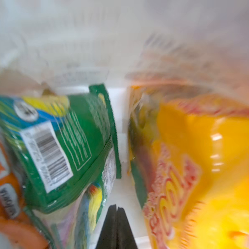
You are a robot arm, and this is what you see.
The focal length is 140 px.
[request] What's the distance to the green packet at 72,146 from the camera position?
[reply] 8.9 cm
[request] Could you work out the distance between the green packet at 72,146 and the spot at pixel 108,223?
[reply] 4.7 cm
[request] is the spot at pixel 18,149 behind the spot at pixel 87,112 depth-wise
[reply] No
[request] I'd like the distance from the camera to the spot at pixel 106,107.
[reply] 14.4 cm
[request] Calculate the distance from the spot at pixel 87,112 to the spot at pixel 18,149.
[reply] 5.5 cm
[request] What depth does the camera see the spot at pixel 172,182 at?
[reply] 9.1 cm
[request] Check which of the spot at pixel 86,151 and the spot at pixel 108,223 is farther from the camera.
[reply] The spot at pixel 86,151
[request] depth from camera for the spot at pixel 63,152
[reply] 8.3 cm
